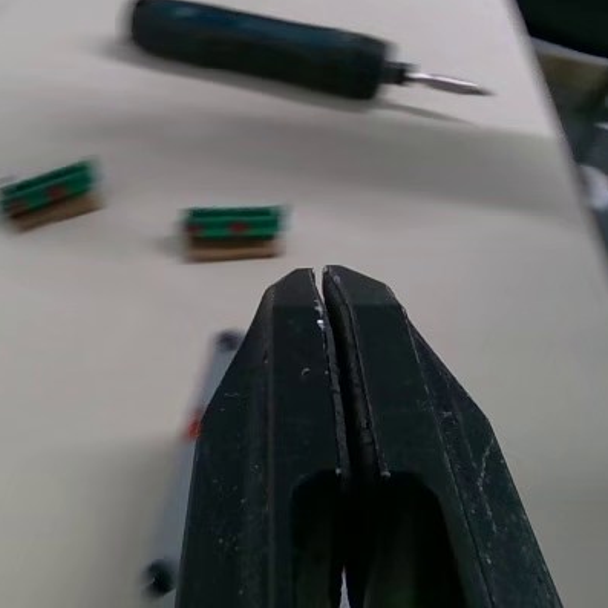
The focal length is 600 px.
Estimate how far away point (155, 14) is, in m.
0.38
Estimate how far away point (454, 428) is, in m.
0.06
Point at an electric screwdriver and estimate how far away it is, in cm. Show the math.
Pixel: (325, 60)
Edge pixels: (130, 21), (487, 92)
Size in the image = √((487 - 130)² + (92 - 21)²) = 364 px
Real size ≈ 24.4 cm
Distance = focal length · real size / size in the image = 600 · 24.4 / 364 = 40.2 cm
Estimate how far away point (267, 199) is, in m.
0.31
